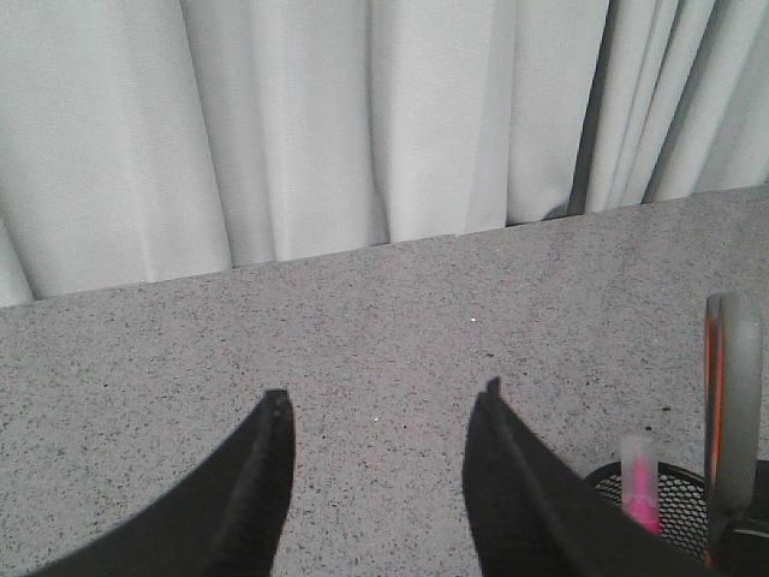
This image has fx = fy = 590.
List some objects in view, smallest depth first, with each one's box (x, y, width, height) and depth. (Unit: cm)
1. pink marker: [621, 435, 40, 100], 25.5 cm
2. black mesh pen holder: [585, 462, 123, 99], 27.2 cm
3. white curtain: [0, 0, 769, 305], 42.3 cm

